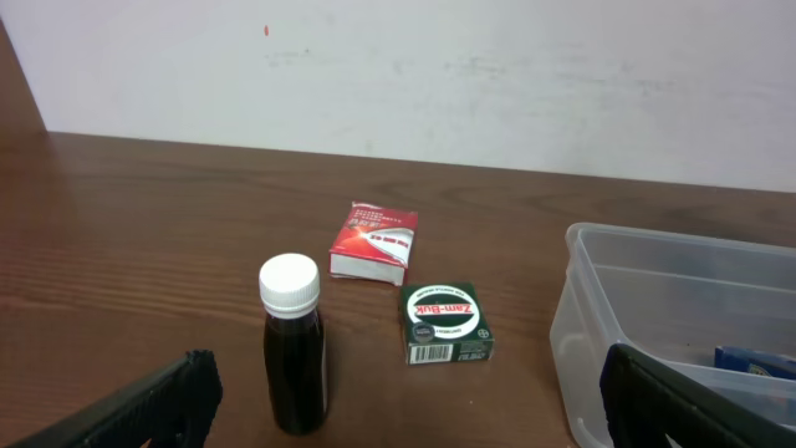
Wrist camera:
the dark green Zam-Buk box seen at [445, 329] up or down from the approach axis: down
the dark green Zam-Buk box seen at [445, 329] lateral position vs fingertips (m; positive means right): 0.033
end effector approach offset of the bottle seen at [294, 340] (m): 0.089
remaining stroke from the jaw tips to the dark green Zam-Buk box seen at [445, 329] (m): 0.161
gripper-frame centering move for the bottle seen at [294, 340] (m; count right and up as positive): -0.054, -0.072
